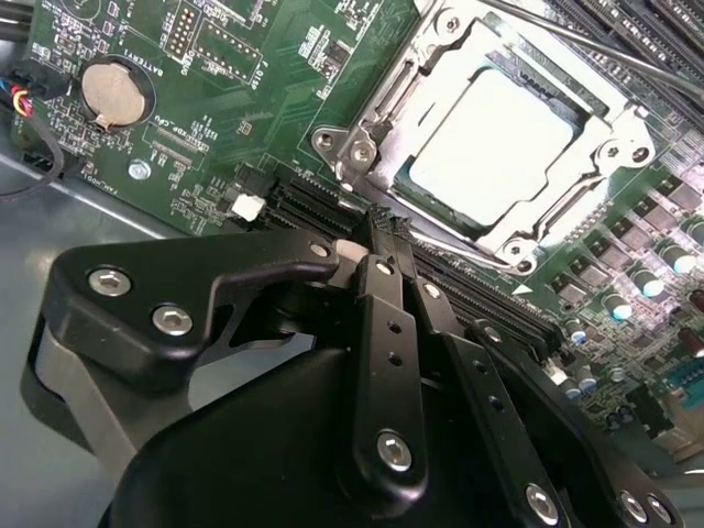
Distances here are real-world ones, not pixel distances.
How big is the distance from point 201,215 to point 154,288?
101mm

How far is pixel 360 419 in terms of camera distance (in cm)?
6.5

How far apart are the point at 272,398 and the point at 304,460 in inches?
0.45

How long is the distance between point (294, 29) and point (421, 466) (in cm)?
12.6

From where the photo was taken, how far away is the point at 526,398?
101mm

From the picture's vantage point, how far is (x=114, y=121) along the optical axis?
144 mm

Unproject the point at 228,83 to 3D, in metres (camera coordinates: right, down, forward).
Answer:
(-0.040, -0.059, 0.142)

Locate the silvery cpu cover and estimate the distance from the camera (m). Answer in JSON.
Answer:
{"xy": [380, 149], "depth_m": 0.145}

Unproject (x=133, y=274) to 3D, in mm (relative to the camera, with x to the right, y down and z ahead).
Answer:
(-37, 2, 74)

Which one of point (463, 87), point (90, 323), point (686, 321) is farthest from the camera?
point (686, 321)

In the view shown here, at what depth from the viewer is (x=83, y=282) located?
68 mm

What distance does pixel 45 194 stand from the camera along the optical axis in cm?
15.2

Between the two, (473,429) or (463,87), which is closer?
(473,429)

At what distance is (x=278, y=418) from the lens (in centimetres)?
6.8

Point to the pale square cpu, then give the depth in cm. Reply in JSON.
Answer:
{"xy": [495, 132], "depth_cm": 14.0}

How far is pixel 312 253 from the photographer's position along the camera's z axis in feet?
0.354

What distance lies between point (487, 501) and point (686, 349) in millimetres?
178

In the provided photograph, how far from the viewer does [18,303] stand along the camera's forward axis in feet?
0.648
